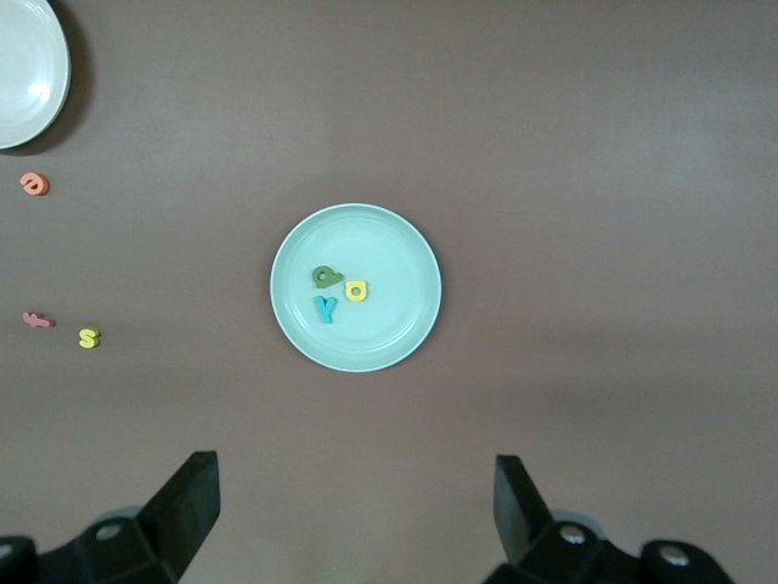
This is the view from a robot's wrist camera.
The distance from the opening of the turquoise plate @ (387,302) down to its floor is 19 mm.
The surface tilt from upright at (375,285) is 89 deg.
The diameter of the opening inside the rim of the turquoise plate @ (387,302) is 189 mm.
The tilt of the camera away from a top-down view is 10 deg.
